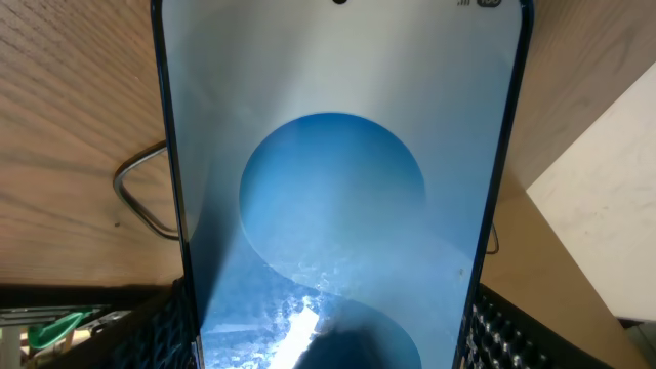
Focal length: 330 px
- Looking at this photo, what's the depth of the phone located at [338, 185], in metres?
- 0.078 m
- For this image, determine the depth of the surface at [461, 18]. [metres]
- 0.065 m
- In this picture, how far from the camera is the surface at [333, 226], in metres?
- 0.082 m
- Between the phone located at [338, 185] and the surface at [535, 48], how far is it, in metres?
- 0.291 m
